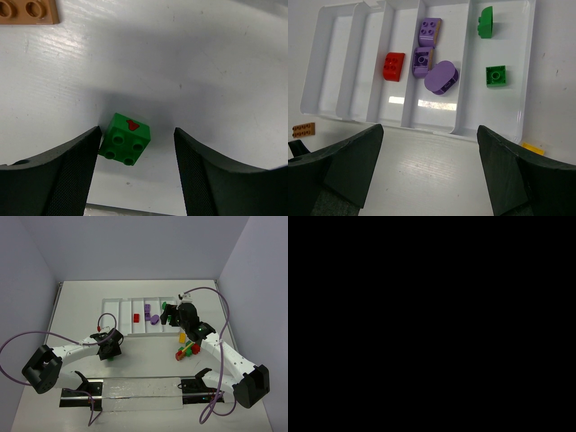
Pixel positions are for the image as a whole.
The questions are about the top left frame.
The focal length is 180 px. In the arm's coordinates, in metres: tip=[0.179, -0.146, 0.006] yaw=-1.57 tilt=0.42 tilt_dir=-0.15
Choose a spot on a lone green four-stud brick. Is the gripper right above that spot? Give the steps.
Lone green four-stud brick: at (126, 139)
Going straight down, the gripper lands at: (136, 130)
Error right in the image ≈ -0.008 m
Error up in the image ≈ 0.004 m
Image right, in the arm's axes = (cos(yaw), sin(yaw)) = (cos(-1.57), sin(-1.57)) = (0.001, -1.000)
Image up, in the arm's axes = (-sin(yaw), cos(yaw)) = (1.000, 0.001)
Move = error right × image right + error up × image up = -0.008 × (0.001, -1.000) + 0.004 × (1.000, 0.001) = (0.004, 0.008) m
New position = tip + move = (0.179, -0.146) + (0.004, 0.008) = (0.183, -0.138) m
Length of the move = √(0.004² + 0.008²) = 0.009 m
Lined up (within 0.02 m)? 0.009 < 0.02, so yes
